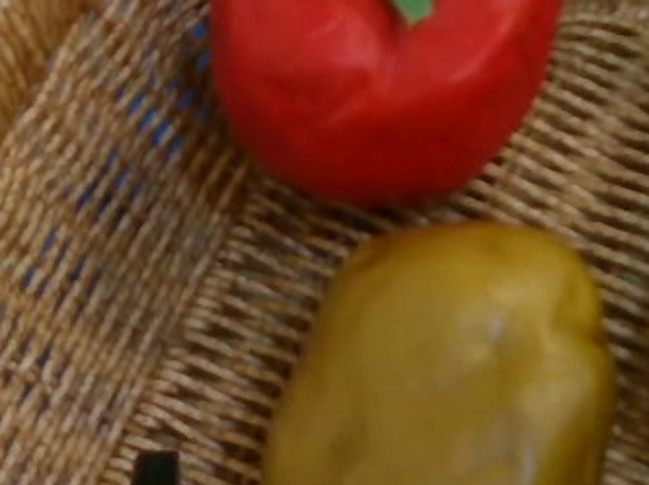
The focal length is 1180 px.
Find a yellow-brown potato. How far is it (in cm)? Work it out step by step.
Location: (441, 437)
Edges: (272, 419), (599, 480)
Size in pixels = √((599 − 272)² + (480 − 419)²) = 333 px
Real size ≈ 5.6 cm
Depth = focal length × real size ÷ size in pixels = 1180 × 5.6 ÷ 333 = 19.8 cm
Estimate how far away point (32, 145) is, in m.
0.24
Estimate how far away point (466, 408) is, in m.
0.20
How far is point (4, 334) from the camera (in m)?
0.24
